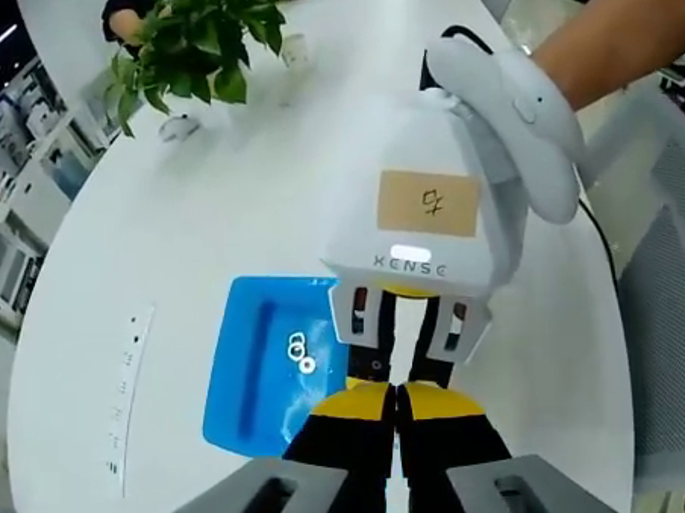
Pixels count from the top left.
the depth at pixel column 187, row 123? It's roughly 60.9 centimeters from the lens.
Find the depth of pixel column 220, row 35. It's about 36.6 centimeters away.
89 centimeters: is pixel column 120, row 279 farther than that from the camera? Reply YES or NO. NO.
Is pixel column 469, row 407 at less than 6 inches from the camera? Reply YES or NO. YES.
